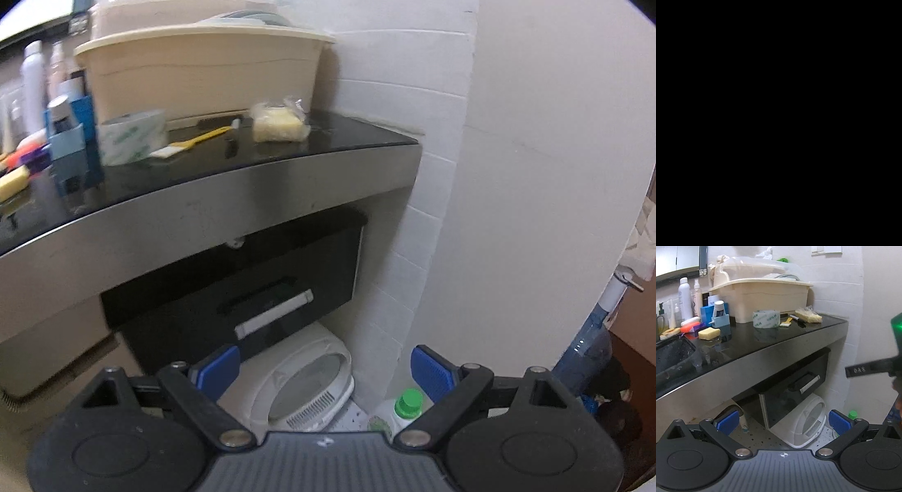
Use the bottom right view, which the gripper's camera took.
How distant is the tabletop seen at (765,340) from pixel (691,326)?
Answer:
12.9 in.
whats closer to the camera the tabletop seen at (765,340) or pixel (691,326)
Answer:
The tabletop seen at (765,340).
Estimate how far from the lens pixel (731,361) is.
Answer:
9.0 in.
